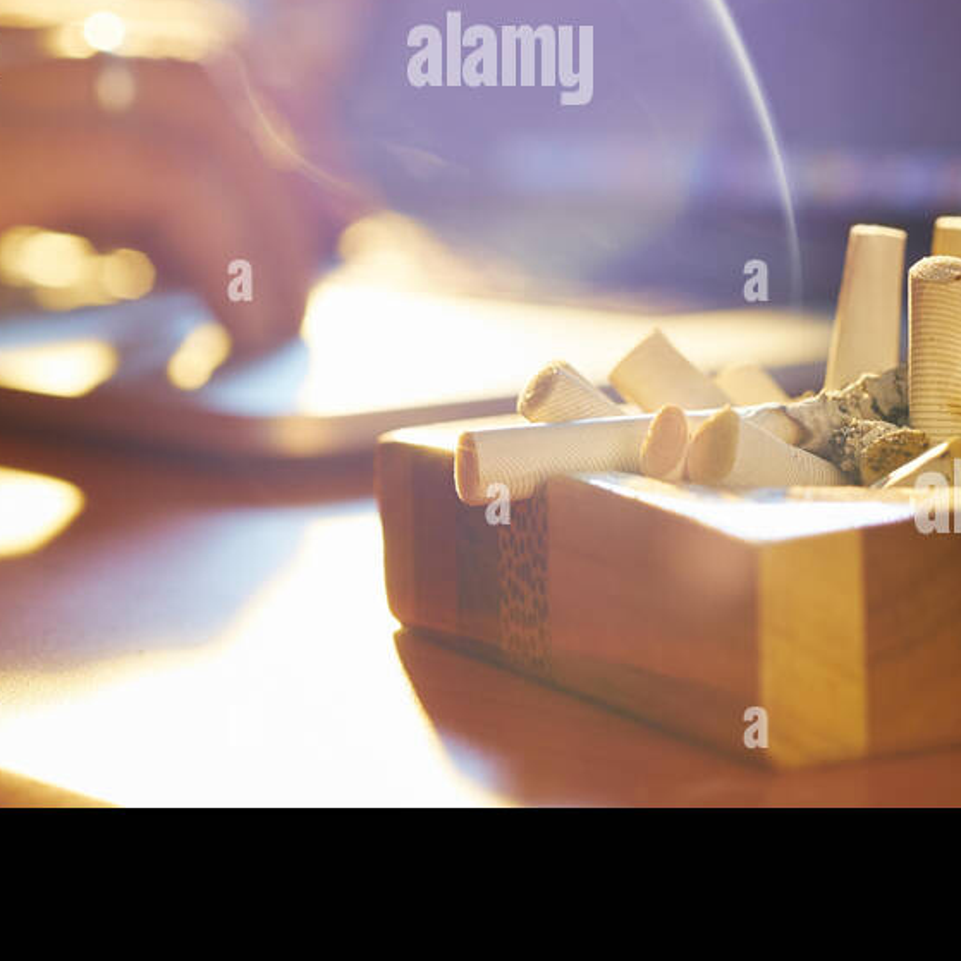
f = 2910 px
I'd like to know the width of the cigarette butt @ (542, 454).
About 0.8 cm.
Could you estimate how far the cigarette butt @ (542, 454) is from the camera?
About 37.6 cm.
